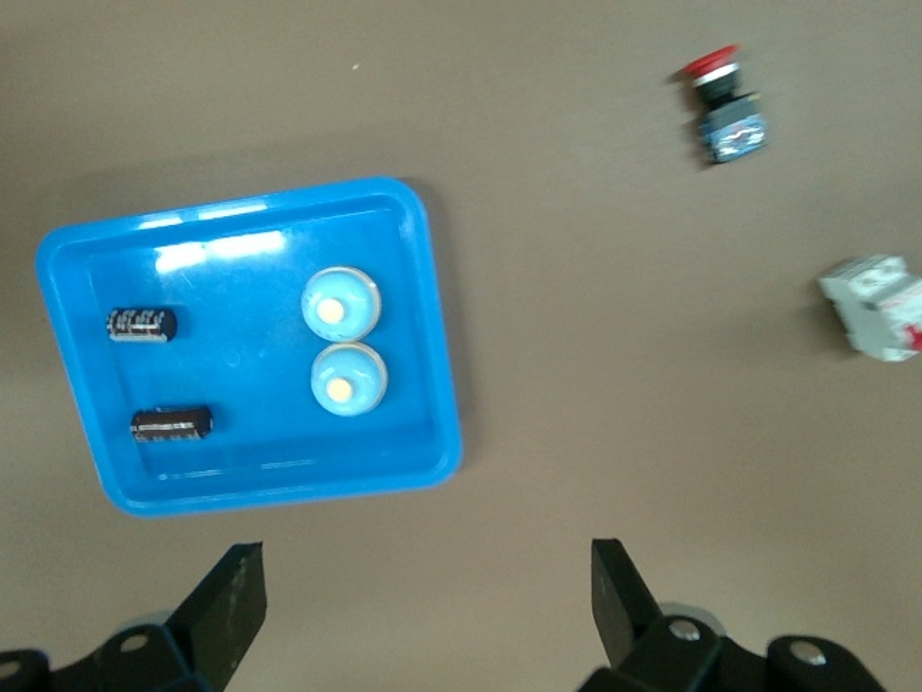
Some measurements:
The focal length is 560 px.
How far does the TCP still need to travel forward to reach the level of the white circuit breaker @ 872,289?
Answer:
approximately 26cm
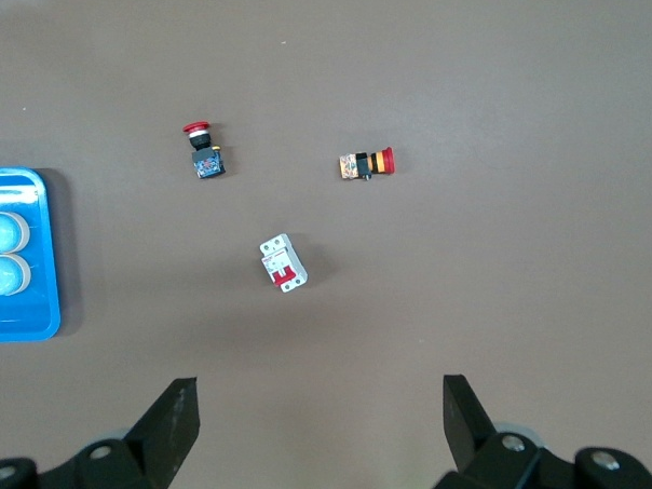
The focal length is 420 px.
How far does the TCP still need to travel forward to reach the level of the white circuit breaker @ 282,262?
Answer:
approximately 41cm
